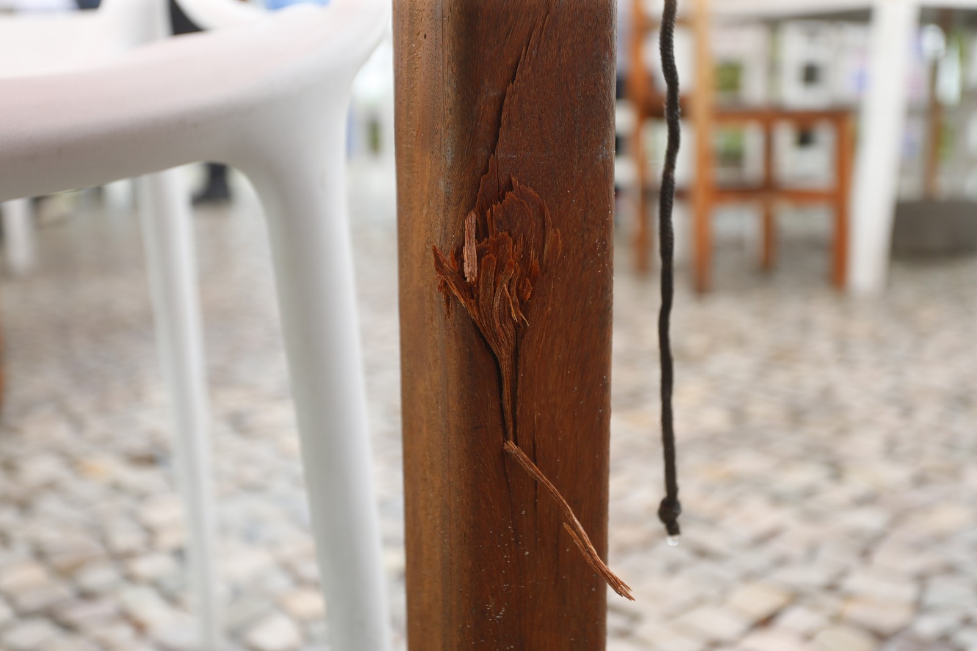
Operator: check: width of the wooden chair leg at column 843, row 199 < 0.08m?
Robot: Yes
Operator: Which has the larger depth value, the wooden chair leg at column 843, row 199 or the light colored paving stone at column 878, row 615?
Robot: The wooden chair leg
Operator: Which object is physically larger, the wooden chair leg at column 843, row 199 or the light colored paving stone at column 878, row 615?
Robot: The wooden chair leg
